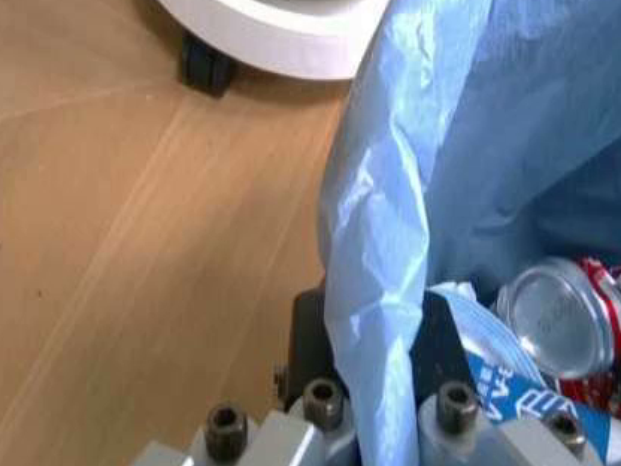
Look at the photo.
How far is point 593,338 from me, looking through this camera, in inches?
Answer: 7.8 inches.
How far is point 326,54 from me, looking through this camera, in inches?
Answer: 18.1 inches.
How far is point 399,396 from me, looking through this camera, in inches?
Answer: 3.5 inches.
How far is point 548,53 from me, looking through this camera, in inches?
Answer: 7.0 inches.
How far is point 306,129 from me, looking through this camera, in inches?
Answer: 21.0 inches.
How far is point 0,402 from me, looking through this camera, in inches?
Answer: 15.5 inches.
